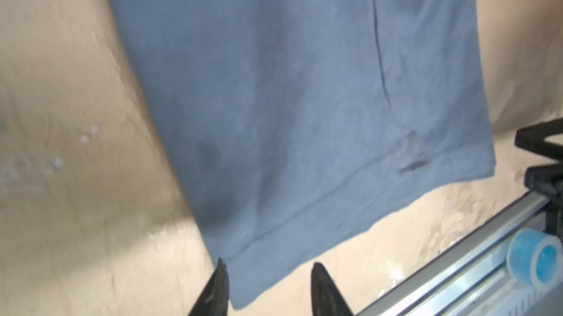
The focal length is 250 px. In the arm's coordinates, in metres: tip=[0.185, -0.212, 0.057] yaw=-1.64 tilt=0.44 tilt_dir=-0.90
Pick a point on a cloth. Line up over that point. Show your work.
Cloth: pixel (299, 30)
Spot straight below the gripper: (239, 216)
Error right in the picture: about 0.032 m
Error up in the picture: about 0.092 m
Picture right, in the arm's axes = (cos(yaw), sin(yaw)) = (cos(-1.64), sin(-1.64)) = (-0.069, -0.998)
Picture up, in the arm's axes = (-sin(yaw), cos(yaw)) = (0.998, -0.069)
Move = error right * picture right + error up * picture up = 0.032 * (-0.069, -0.998) + 0.092 * (0.998, -0.069) = (0.090, -0.038) m
New position = tip + move = (0.185, -0.212) + (0.090, -0.038) = (0.275, -0.250) m
Distance to move = sqrt(0.090^2 + (-0.038)^2) = 0.098 m
Lined up already (within 0.02 m)? 0.098 >= 0.02, so no
